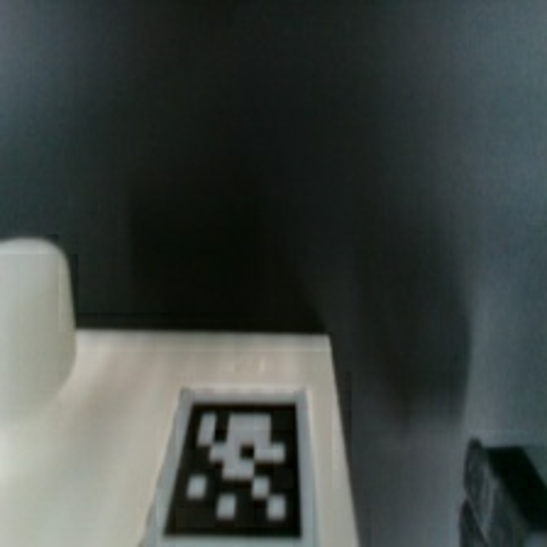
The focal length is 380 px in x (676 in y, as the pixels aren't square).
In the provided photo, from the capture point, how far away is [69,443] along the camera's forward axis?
70 millimetres

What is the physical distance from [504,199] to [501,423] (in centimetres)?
3.1

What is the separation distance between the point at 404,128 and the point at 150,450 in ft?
0.194

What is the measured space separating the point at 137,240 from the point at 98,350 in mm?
16

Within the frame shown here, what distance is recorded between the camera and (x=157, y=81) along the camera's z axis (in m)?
0.077

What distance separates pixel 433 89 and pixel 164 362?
0.063 m

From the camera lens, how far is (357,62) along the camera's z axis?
76 millimetres

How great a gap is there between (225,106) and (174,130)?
11mm

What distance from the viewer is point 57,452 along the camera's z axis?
68 millimetres

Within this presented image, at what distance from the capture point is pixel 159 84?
0.252ft

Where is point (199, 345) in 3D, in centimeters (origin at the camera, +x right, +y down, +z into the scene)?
(-1.7, 1.0, 8.5)

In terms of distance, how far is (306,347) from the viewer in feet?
0.280

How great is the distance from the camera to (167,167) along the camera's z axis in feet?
0.263

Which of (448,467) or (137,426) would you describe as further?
(448,467)

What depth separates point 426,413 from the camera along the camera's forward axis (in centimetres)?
9.1

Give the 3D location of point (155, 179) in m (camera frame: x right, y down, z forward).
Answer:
(-0.026, -0.011, 0.081)

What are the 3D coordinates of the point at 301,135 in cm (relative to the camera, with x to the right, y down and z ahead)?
(0.5, -1.5, 7.9)

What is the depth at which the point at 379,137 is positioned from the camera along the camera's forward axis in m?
0.079

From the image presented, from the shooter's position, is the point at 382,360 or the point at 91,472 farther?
the point at 382,360
